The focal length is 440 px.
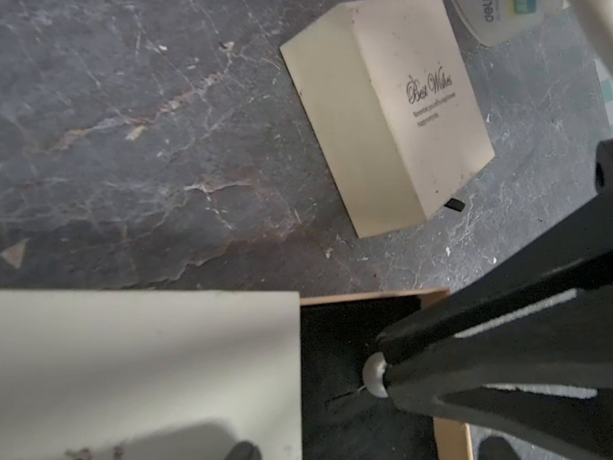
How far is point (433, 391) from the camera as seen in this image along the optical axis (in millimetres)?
121

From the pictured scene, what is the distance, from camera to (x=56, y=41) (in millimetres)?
126

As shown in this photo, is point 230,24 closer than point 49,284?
No

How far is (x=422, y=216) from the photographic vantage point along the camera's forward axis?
0.160m

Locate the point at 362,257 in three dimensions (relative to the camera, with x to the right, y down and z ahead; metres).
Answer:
(0.025, 0.011, 0.187)

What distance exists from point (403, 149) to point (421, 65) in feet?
0.137

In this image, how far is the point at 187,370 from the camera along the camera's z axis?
0.096m

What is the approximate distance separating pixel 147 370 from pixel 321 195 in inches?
4.00

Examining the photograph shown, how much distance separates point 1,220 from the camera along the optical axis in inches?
4.42

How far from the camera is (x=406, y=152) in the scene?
0.518ft

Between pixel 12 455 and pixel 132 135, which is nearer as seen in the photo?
pixel 12 455

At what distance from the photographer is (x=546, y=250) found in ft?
0.370

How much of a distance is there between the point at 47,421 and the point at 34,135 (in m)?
0.069

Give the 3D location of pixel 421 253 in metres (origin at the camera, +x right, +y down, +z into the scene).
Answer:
(0.059, 0.011, 0.215)

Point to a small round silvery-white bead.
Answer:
[374,375]

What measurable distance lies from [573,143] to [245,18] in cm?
38.5

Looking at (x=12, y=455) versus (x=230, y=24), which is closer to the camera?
(x=12, y=455)

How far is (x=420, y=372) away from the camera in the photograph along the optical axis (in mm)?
120
